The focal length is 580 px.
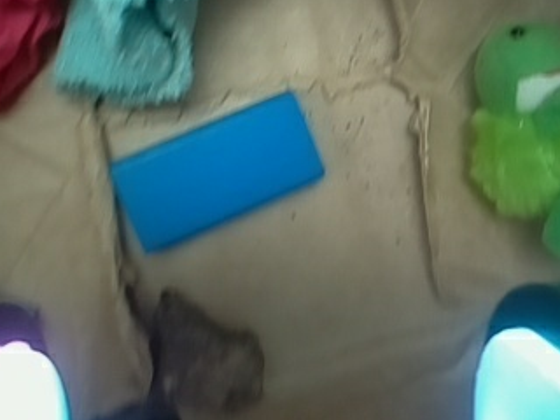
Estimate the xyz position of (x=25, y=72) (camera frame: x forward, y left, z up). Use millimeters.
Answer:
(168, 78, 41)

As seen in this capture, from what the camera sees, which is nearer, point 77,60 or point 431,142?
point 77,60

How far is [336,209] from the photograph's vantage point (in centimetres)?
20.0

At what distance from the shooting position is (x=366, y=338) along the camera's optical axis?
203 mm

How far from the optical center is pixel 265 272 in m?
0.198

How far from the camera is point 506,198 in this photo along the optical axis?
0.587 ft

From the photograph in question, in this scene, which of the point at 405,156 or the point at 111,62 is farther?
the point at 405,156

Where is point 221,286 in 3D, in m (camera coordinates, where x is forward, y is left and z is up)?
(0.197, 0.019, -0.026)

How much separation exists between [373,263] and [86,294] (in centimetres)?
9.5

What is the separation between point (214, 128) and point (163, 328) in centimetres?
6.2

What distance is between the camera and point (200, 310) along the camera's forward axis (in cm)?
19.6

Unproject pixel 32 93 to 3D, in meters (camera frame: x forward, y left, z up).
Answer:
(0.178, 0.079, 0.036)

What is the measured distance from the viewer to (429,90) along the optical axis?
0.629ft

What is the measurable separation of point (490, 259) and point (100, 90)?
13.9cm

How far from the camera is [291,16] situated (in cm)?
19.0

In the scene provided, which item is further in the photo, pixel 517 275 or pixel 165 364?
pixel 517 275

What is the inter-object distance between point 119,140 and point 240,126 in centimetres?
4.1

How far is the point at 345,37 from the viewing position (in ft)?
0.631

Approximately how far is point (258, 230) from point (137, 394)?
2.55 inches

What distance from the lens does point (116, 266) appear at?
0.177 m
